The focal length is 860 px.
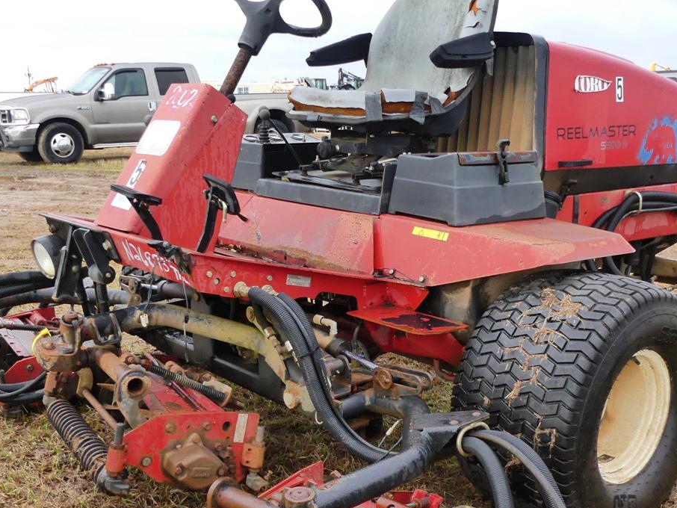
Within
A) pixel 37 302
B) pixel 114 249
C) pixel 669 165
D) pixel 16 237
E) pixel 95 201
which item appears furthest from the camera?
pixel 95 201

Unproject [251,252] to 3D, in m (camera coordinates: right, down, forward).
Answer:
(-0.34, 0.00, 3.35)

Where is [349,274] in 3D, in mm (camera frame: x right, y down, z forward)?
(38, 72, 2981)

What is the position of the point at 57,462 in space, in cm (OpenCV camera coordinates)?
(-108, 80, 328)

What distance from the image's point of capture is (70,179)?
13.3m

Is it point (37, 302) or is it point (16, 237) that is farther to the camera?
point (16, 237)

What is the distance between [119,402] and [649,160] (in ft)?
9.61

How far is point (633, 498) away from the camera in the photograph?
9.14ft

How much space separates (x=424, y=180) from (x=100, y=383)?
4.62 ft

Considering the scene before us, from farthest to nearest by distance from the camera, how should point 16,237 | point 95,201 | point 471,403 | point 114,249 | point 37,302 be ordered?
point 95,201, point 16,237, point 37,302, point 114,249, point 471,403

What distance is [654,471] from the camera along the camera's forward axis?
2.92m

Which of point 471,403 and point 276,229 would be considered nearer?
point 471,403

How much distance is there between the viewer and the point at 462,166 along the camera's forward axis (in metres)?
3.05

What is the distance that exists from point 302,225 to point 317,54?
1440mm

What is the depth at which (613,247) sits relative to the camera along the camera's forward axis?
3.06m

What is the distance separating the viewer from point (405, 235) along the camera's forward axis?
9.99ft

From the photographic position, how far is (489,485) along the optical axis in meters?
2.41

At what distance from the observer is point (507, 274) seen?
3.00 m

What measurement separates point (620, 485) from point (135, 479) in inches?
68.3

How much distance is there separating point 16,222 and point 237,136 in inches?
271

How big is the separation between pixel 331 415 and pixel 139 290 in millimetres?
1061

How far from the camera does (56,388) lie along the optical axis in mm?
3182

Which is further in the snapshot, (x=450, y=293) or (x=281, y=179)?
(x=281, y=179)
